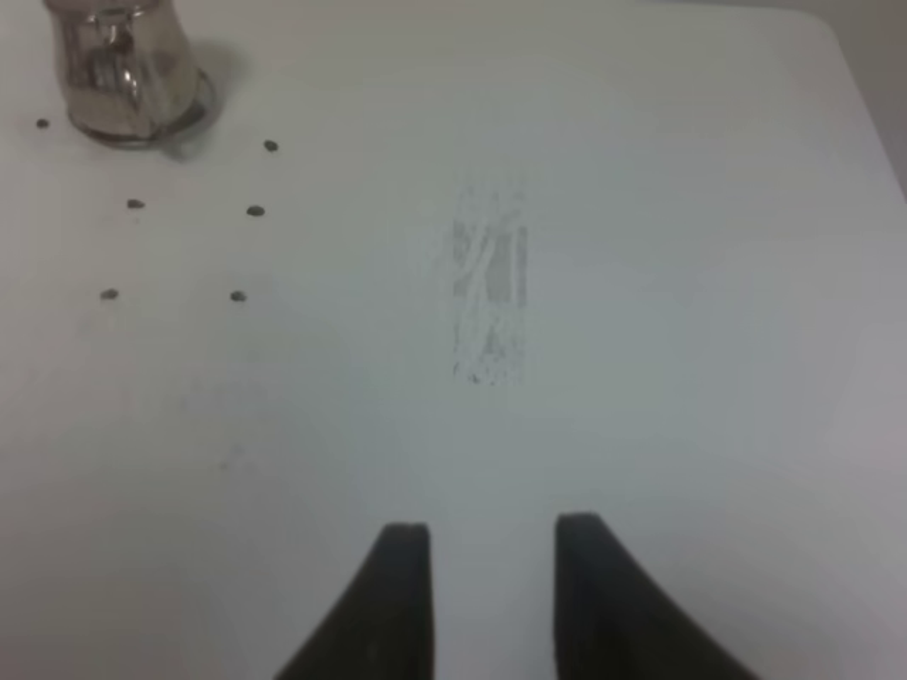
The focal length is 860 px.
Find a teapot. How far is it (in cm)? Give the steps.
Position in the image: (121, 72)
Edge pixels: (58, 80), (195, 55)
Span in pixels = sqrt((195 - 58)**2 + (80 - 55)**2) = 139 px
Actual span ~ 8.1 cm
Distance = focal length * actual span / span in pixels = 860 * 8.1 / 139 = 50.1 cm
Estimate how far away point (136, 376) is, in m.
0.45
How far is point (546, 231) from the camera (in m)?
0.53
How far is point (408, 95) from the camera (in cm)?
60.4
